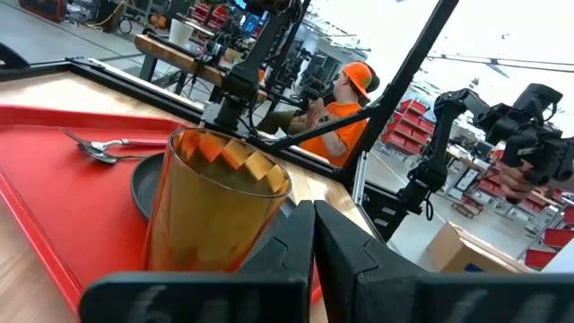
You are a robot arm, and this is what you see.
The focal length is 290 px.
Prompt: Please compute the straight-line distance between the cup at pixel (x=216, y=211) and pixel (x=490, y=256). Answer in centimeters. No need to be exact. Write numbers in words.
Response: Three hundred nine centimetres.

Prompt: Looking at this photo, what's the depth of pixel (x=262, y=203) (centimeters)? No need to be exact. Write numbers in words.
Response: Eighteen centimetres.

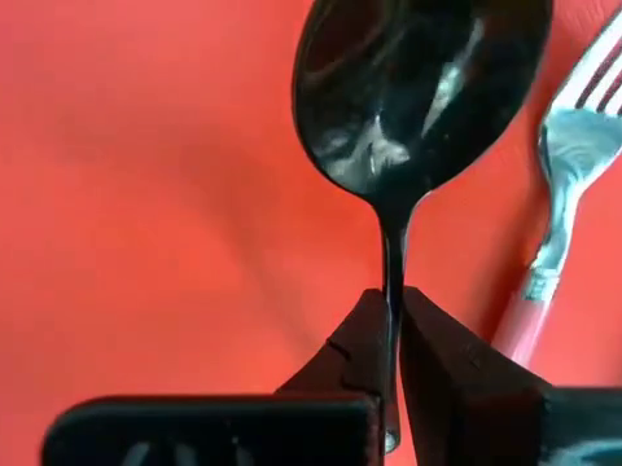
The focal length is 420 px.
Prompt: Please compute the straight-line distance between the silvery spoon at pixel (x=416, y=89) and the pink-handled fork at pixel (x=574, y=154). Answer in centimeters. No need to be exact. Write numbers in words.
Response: Six centimetres.

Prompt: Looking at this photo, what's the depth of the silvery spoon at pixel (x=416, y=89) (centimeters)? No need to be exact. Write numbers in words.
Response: Eight centimetres.

